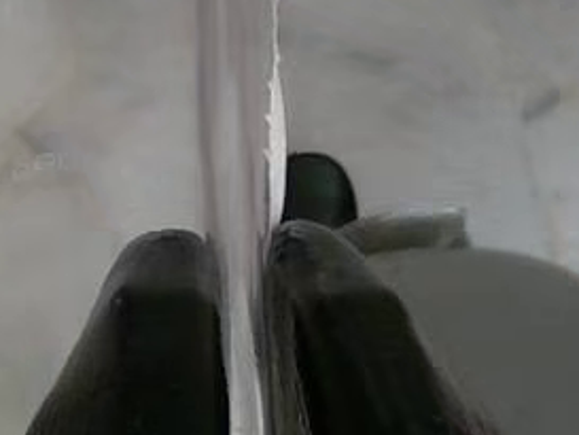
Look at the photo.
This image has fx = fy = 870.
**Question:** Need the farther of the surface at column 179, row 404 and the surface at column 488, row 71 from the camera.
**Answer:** surface at column 488, row 71

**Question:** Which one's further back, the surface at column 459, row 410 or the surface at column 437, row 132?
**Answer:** surface at column 437, row 132

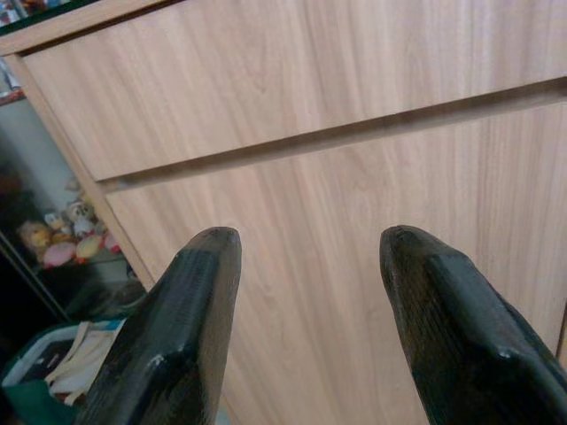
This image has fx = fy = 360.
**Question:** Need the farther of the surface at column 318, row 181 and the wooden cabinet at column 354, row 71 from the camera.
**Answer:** surface at column 318, row 181

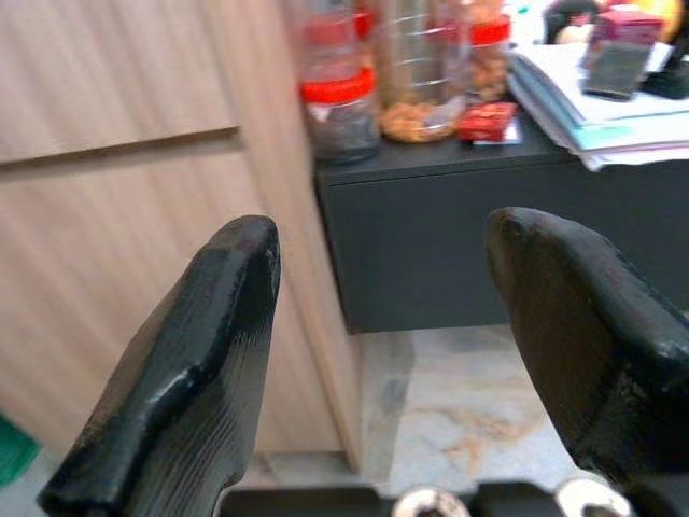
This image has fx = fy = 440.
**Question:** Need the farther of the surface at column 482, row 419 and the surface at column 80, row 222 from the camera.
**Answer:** surface at column 482, row 419

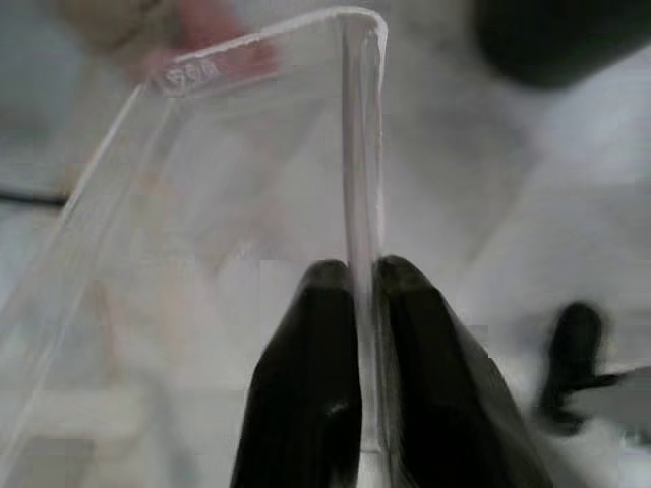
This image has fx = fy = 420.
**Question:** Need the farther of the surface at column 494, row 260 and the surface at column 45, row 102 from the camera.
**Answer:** surface at column 45, row 102

